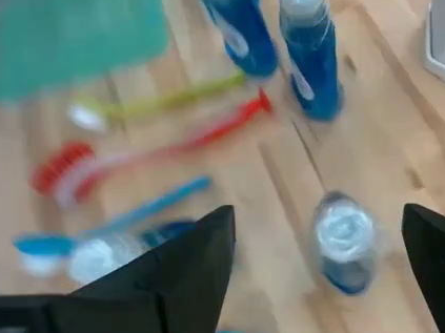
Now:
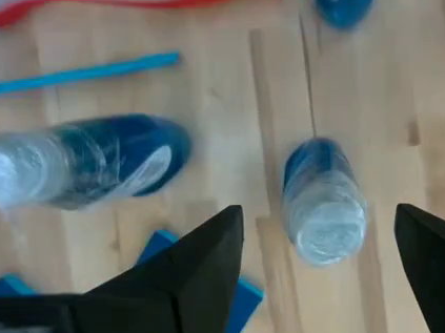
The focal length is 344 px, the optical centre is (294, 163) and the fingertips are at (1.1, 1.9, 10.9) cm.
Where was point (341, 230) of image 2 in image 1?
[348, 221]
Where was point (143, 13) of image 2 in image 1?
[175, 158]
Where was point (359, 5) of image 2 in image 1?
[332, 97]
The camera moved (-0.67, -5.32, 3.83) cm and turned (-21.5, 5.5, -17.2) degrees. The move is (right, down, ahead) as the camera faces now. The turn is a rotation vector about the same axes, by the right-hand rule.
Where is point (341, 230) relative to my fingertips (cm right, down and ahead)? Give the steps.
Same point in image 1: (348, 221)
Lens distortion: small
Corrected for the turn = (348, 221) rotated by (21.5, -5.5, 17.2) degrees = (315, 101)
Disparity in y = 101 - 230 = -129 px
Pixels from centre = 101 - 163 = -62 px
Depth = (focal length × move down - pixels from centre × move ahead) / disparity = (344 × (-5.32) - (-62) × 3.83) / (-129) = (-1830.08 - (-237.46)) / (-129) = -1592.62 / (-129) = 12.3 cm
Right of the camera = (x - centre x) × depth / focal length = (341 - 294) × 12.3 / 344 = 1.7 cm
Down from the camera = (y - centre y) × depth / focal length = (230 - 163) × 12.3 / 344 = 2.4 cm
Offset = (right, down, depth) - fingertips = (1.7, 2.4, 12.3) - (1.1, 1.9, 10.9) = (0.6, 0.5, 1.4) cm
If I closed now, would that point be between the fingertips? maybe
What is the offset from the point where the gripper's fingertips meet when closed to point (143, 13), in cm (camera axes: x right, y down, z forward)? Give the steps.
Same point in image 1: (175, 158)
Lens distortion: small
Corrected for the turn = (175, 158) rotated by (21.5, -5.5, 17.2) degrees = (151, -27)
Disparity in y = -27 - 13 = -40 px
Pixels from centre = -27 - 163 = -190 px
Depth = (focal length × move down - pixels from centre × move ahead) / disparity = (344 × (-5.32) - (-190) × 3.83) / (-40) = (-1830.08 - (-727.7)) / (-40) = -1102.38 / (-40) = 27.6 cm
Right of the camera ≈ -12.2 cm
Down from the camera ≈ -12.2 cm
Offset = (right, down, depth) - fingertips = (-12.2, -12.2, 27.6) - (1.1, 1.9, 10.9) = (-13.3, -14.1, 16.7) cm
If I closed now, would that point be between the fingertips? no
